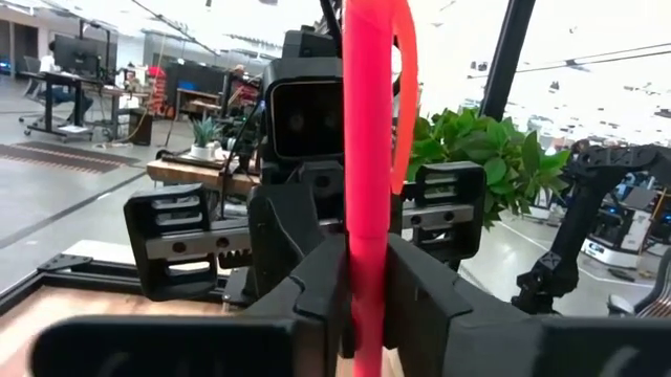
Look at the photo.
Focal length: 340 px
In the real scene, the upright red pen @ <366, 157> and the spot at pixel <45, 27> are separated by 6.50 meters, point to point.
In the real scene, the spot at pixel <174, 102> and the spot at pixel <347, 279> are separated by 5.69 meters, point to point.
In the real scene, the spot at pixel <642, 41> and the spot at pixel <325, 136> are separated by 5.24 meters, point to point.
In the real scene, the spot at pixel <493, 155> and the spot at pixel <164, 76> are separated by 5.50 meters, point to point.
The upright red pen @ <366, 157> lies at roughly 0.08 meters from the camera.
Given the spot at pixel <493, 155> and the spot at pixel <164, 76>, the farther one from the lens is the spot at pixel <164, 76>.
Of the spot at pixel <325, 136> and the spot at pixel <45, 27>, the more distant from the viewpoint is the spot at pixel <45, 27>.
